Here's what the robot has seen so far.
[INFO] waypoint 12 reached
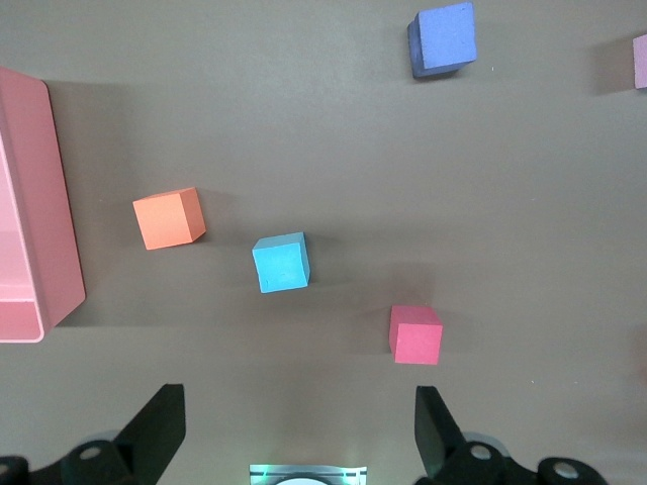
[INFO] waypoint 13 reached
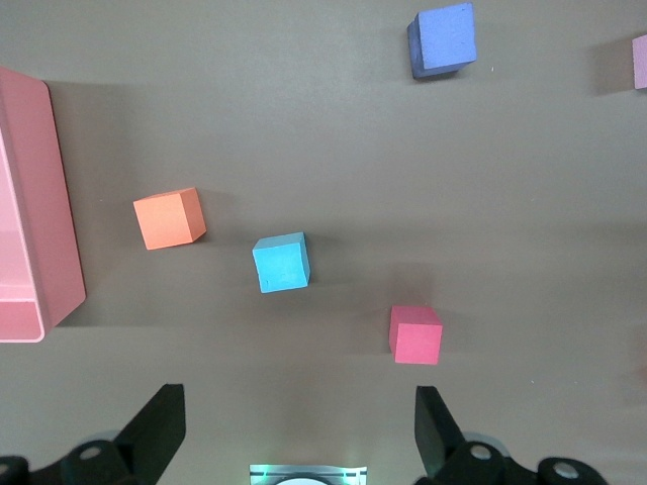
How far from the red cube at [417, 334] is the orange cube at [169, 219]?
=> Roughly 34.7 cm.
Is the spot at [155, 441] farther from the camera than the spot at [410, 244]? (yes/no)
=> No.
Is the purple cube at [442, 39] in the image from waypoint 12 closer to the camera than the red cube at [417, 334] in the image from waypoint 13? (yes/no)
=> Yes.
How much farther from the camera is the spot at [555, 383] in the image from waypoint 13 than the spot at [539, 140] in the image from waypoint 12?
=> 9.9 cm.
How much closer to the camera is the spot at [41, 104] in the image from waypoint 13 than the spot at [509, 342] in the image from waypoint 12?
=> 10.9 cm.
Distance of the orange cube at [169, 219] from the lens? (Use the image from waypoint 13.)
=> Roughly 47.5 cm.
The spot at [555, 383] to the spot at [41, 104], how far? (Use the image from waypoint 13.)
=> Roughly 81.7 cm.
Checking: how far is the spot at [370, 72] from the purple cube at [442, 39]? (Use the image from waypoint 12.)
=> Roughly 9.5 cm.
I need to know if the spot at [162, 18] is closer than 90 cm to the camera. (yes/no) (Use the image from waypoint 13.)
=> Yes.
